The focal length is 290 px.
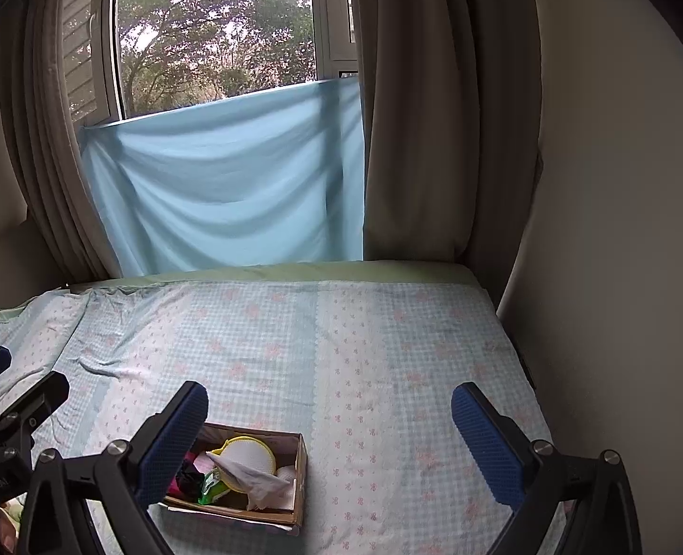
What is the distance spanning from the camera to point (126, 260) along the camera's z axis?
1194 mm

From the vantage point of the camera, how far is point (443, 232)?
36.74 inches

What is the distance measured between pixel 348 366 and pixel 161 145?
1.10m

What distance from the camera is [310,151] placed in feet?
3.31

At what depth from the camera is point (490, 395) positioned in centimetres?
58.3

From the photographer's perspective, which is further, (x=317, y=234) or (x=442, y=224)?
(x=317, y=234)

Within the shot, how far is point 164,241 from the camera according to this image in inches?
46.90

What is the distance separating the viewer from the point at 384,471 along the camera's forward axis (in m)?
0.47

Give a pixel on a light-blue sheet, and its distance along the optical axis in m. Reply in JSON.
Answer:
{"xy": [232, 188], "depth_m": 1.074}

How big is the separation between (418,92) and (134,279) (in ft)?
4.10

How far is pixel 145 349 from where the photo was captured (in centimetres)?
71.5

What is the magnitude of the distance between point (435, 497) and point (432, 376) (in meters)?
0.29

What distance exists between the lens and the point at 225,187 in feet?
3.50

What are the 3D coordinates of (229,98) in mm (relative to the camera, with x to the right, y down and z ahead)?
(-399, -673, 868)

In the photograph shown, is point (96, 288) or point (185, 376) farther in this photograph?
point (96, 288)

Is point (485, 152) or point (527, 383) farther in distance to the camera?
point (485, 152)

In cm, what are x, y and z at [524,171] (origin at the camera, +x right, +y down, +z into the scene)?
(58.5, -35.3, 75.2)

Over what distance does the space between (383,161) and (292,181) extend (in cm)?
40.5
